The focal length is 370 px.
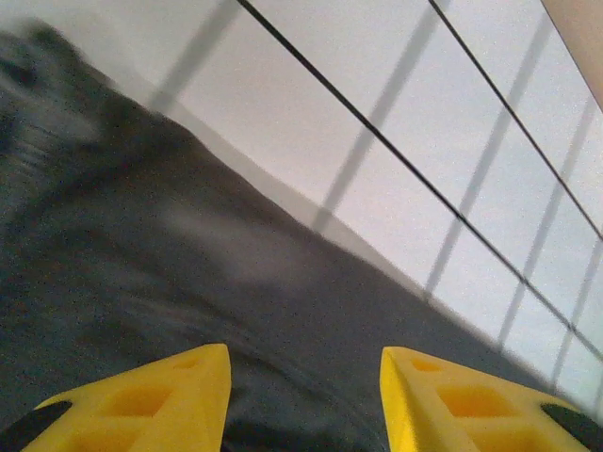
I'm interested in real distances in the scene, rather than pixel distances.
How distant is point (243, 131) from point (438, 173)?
0.461 feet

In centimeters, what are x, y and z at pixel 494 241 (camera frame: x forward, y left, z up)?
(28.6, -15.0, -1.0)

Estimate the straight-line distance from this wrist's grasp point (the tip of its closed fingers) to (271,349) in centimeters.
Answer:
10.6

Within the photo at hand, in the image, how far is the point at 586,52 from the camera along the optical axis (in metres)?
0.331

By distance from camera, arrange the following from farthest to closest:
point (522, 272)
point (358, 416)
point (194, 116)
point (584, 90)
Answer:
point (584, 90), point (522, 272), point (358, 416), point (194, 116)

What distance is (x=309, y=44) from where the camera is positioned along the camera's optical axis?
198mm

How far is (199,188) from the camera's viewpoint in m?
0.172

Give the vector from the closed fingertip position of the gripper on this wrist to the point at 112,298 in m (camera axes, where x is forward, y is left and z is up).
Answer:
(0.060, 0.079, 0.005)

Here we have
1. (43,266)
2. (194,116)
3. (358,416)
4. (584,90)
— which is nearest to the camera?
(43,266)

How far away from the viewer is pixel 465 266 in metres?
0.271

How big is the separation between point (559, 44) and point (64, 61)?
1.220ft

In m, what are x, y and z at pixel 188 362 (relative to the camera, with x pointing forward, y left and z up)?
(0.080, 0.024, -0.029)

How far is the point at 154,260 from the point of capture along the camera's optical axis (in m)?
0.162

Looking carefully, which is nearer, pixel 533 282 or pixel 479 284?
pixel 479 284

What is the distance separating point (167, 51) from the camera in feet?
0.533

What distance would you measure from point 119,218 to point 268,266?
0.074 m

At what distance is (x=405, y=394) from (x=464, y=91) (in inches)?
9.67

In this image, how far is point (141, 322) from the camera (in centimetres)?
16.0

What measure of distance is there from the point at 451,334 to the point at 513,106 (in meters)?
0.183

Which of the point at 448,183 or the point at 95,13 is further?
the point at 448,183

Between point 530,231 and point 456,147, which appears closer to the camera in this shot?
point 456,147

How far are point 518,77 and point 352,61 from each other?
0.165m

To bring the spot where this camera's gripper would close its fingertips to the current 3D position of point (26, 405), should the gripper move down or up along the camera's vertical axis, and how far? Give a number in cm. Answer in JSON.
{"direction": "down", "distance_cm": 3.3}

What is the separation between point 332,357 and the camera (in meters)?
0.214

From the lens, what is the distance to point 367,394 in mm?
229

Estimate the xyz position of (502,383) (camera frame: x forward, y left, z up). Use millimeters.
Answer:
(71, -39, -30)

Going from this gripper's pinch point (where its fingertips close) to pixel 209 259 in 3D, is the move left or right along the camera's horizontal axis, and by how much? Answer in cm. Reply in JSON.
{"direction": "left", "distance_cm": 4.4}
